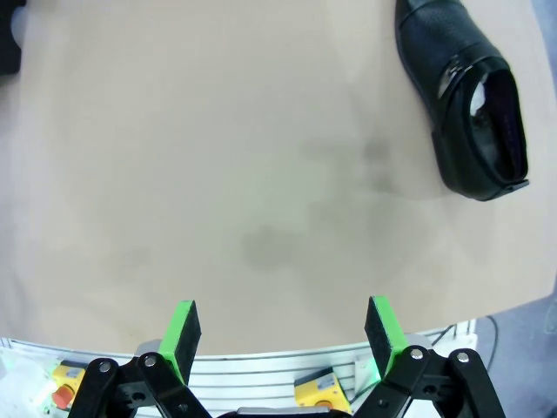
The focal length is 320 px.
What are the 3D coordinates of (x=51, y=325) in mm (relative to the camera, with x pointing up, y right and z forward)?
(-154, -318, 343)

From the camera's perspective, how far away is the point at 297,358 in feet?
1.606

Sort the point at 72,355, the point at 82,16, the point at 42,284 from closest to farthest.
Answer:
1. the point at 82,16
2. the point at 42,284
3. the point at 72,355

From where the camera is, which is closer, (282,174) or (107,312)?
(282,174)

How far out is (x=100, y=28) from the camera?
288 mm

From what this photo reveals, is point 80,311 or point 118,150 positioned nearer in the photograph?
point 118,150

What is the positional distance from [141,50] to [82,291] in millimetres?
295

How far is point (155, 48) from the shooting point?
0.294 metres

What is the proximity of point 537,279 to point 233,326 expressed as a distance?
16.37 inches

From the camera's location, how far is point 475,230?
32.2 centimetres

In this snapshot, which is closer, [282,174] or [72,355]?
[282,174]

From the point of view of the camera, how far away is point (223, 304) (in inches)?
13.15

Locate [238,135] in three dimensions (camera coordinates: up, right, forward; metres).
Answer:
(0.080, -0.040, 0.309)

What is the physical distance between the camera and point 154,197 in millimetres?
318

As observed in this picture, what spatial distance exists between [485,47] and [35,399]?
892 millimetres

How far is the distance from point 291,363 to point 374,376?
14.6 cm

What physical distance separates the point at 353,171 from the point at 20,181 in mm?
416

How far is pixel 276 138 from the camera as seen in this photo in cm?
30.9

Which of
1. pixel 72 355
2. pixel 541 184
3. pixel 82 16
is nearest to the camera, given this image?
pixel 82 16

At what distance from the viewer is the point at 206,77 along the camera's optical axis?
300 mm

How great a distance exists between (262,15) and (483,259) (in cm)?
37.8

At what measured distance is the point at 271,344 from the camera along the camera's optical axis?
341 millimetres

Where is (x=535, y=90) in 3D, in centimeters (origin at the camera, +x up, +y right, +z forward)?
(16.6, 34.1, 29.5)
